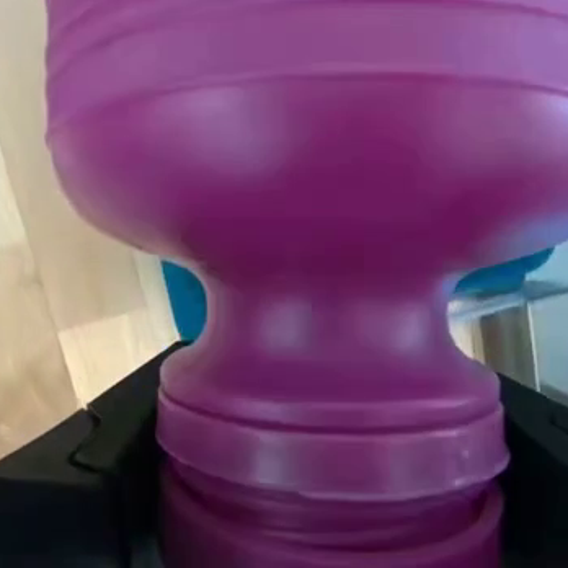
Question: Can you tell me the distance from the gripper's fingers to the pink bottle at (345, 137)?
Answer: Around 2.5 inches to the pink bottle at (345, 137).

